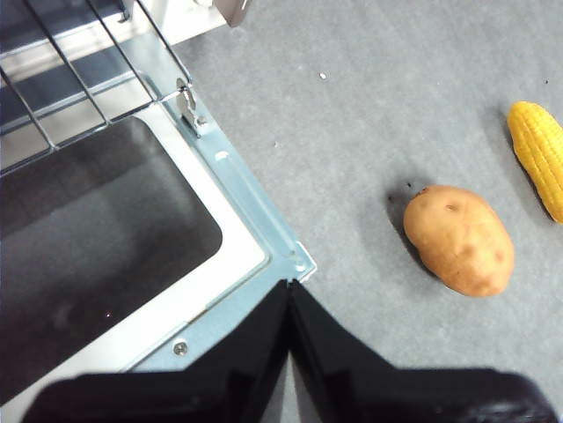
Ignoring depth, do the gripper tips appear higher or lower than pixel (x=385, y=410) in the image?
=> higher
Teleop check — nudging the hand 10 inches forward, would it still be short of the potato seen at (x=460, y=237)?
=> no
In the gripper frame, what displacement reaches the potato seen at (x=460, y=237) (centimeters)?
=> right by 12.1 / down by 4.5 / forward by 15.4
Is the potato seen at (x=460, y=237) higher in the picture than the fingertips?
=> yes
